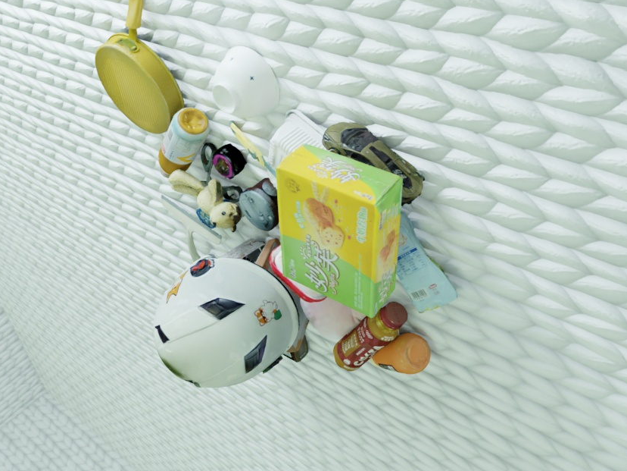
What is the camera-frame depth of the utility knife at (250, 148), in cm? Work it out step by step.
Edges: (230, 124), (276, 175)
Real size across the line of sight: about 10.9 cm
Apparent size = sqrt((276 - 230)^2 + (175 - 124)^2) = 69 px
Focal length: about 690 px
Distance = focal length * real size / apparent size = 690 * 10.9 / 69 = 109.0 cm
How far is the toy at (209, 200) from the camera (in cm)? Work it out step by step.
Edges: (180, 170), (234, 231)
Real size across the line of sight: about 14.9 cm
Apparent size = sqrt((234 - 180)^2 + (231 - 170)^2) = 81 px
Distance = focal length * real size / apparent size = 690 * 14.9 / 81 = 126.9 cm
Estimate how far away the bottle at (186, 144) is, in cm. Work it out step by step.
Edges: (199, 110), (165, 174)
Real size across the line of sight: about 13.2 cm
Apparent size = sqrt((199 - 165)^2 + (174 - 110)^2) = 72 px
Distance = focal length * real size / apparent size = 690 * 13.2 / 72 = 126.5 cm
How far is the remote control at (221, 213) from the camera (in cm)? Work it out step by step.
Edges: (195, 213), (241, 213)
Real size across the line of sight: about 8.9 cm
Apparent size = 241 - 195 = 46 px
Distance = focal length * real size / apparent size = 690 * 8.9 / 46 = 133.5 cm
